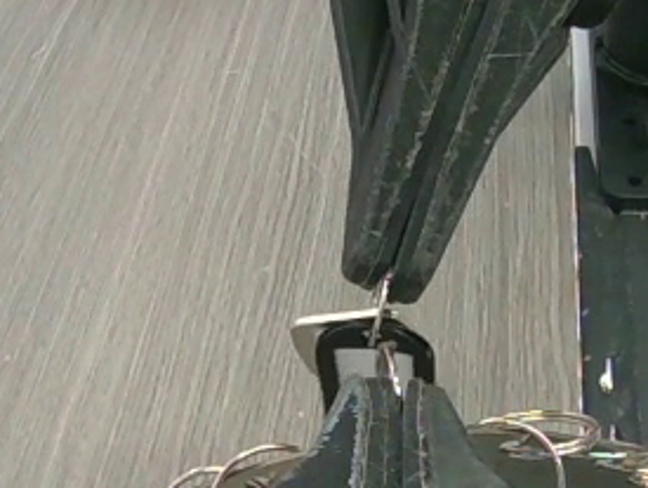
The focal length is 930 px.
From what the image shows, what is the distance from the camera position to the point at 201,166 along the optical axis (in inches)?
17.88

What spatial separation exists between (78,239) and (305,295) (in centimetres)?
11.1

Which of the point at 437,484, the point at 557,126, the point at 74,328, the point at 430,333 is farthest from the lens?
the point at 557,126

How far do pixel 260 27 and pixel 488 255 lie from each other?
0.691 ft

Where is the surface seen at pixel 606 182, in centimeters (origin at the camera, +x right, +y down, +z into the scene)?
(12.6, -2.7, 40.3)

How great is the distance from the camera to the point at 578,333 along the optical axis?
36.3 cm

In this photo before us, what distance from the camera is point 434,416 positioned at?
12.3cm

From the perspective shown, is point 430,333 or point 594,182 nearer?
point 430,333

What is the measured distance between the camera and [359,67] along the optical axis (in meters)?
0.175

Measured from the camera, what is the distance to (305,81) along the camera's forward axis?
49.0 centimetres

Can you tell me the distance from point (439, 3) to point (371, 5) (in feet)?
0.148

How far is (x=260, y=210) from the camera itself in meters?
0.430

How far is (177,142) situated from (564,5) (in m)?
0.348

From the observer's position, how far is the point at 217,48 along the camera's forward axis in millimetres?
517

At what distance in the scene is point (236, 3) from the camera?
545 millimetres

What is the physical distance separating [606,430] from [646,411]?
0.059 feet

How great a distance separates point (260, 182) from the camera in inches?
17.39

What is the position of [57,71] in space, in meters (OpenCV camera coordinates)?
(-0.142, -0.092, 0.519)

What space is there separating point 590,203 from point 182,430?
0.657 feet

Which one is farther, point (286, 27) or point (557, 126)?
point (286, 27)

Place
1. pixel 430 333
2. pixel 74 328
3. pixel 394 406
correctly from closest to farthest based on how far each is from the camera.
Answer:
pixel 394 406, pixel 430 333, pixel 74 328

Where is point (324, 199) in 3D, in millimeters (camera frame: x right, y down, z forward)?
(1, -20, 430)

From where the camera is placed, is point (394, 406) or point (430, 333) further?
point (430, 333)
